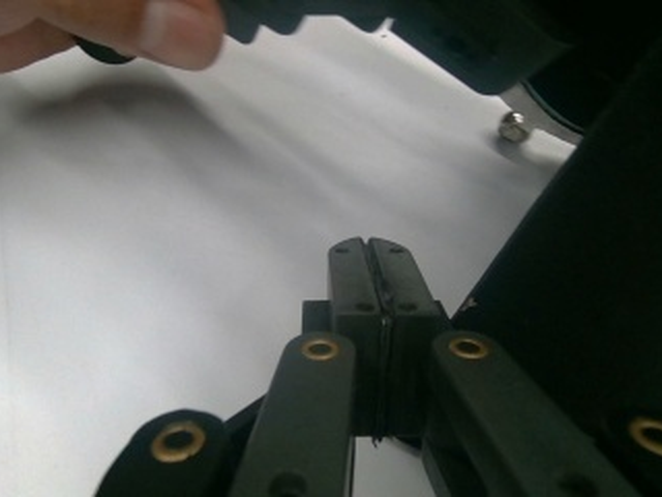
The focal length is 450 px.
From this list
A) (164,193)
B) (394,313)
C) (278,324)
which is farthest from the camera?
(164,193)

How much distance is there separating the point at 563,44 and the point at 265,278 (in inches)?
3.79

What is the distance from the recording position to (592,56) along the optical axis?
0.117 metres

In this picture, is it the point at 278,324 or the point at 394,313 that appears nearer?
the point at 394,313

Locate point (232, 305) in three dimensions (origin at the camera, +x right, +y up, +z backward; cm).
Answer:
(-2.8, -1.6, -12.9)

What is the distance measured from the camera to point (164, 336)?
4.84 inches

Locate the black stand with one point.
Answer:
[634,257]

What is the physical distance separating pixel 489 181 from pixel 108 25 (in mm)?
122

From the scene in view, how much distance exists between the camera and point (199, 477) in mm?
48

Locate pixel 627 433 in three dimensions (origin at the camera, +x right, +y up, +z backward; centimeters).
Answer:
(3.5, -2.2, -5.2)

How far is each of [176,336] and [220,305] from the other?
0.57 inches

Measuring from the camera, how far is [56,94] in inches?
7.07

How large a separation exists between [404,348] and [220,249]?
0.080 m

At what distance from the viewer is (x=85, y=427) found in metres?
0.110

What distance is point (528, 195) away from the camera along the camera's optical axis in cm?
15.3

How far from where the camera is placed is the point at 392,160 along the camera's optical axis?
0.527 feet

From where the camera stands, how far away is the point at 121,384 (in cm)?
11.6

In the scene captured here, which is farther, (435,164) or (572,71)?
(435,164)
